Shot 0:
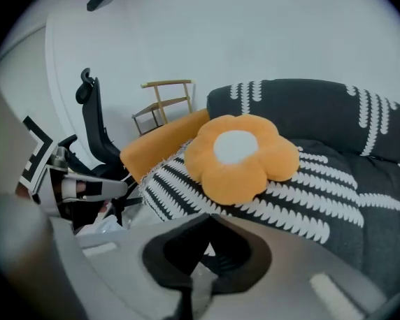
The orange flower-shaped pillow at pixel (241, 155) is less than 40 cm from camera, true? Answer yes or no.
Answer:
yes
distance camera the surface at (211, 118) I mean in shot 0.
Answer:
66.2 cm
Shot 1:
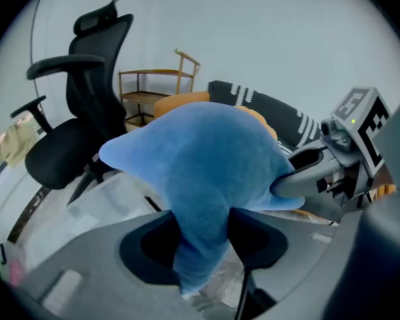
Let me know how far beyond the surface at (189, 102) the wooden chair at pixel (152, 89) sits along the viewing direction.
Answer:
43.0 cm
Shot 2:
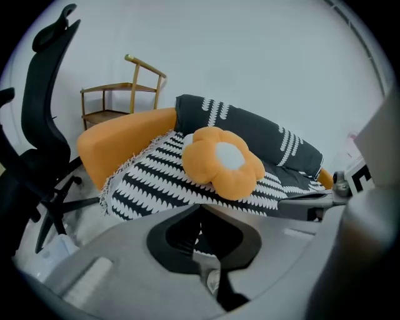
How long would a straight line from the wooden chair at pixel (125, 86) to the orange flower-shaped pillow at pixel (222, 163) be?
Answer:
57.2 cm
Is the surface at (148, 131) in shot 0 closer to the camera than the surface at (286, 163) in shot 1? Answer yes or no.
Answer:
no
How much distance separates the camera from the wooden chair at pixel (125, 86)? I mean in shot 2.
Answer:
31.7 cm
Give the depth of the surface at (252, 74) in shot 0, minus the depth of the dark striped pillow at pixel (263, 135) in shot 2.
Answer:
-14.5 cm
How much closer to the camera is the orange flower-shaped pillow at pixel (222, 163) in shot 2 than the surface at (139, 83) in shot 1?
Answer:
62.0 cm
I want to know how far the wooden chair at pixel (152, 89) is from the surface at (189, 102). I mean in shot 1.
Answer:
78.6 cm
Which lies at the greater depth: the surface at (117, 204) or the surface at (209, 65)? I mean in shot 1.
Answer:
the surface at (209, 65)
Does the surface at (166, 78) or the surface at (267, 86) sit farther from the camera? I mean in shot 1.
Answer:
the surface at (166, 78)
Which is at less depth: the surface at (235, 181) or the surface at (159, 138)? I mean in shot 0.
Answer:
the surface at (235, 181)
